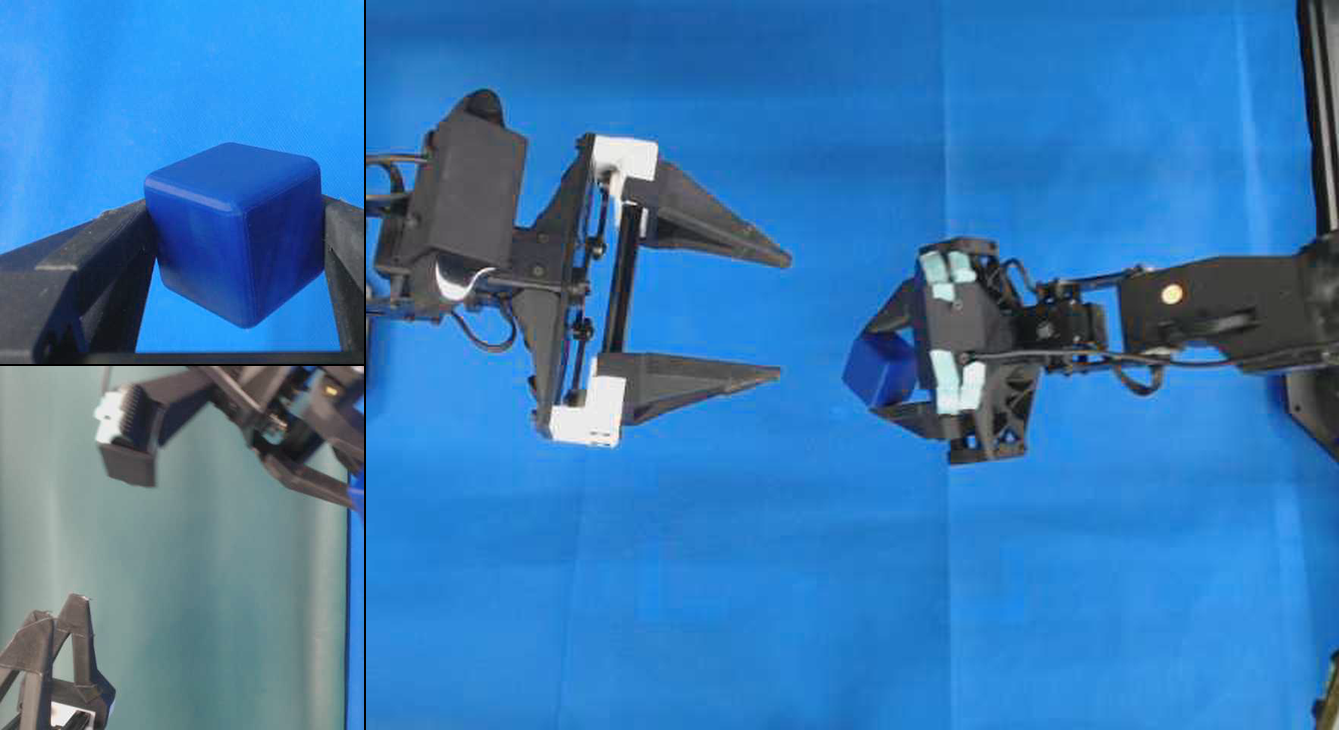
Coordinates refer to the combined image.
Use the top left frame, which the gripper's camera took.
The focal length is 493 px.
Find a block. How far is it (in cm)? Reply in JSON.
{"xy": [234, 227], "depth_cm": 10.9}
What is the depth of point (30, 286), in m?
0.082
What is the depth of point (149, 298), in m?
0.230
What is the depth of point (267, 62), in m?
0.268
